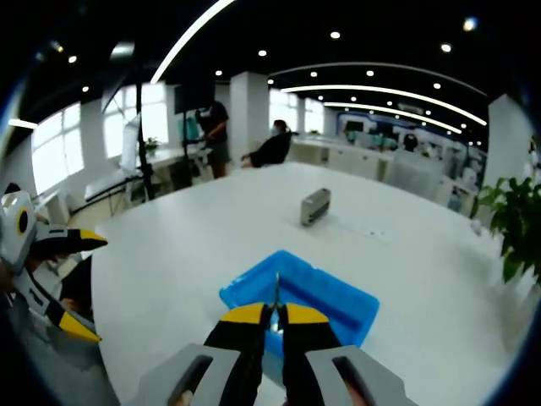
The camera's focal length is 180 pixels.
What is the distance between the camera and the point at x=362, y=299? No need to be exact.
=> Depth: 0.2 meters.
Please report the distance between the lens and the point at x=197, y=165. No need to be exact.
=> The depth is 2.0 meters.
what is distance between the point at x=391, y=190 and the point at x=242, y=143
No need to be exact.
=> Best guess: 3.4 meters.
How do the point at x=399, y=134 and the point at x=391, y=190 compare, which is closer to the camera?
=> The point at x=391, y=190 is closer to the camera.
